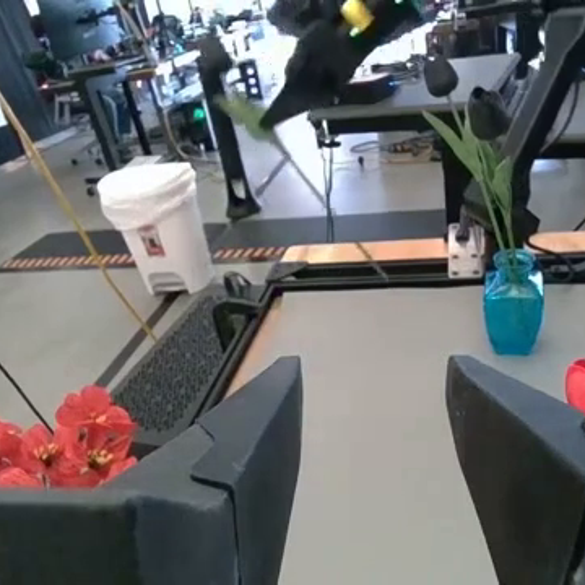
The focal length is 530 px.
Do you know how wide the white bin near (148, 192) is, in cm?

36.6 cm

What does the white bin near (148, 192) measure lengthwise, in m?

0.615 m

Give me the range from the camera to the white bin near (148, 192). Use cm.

232.1 cm

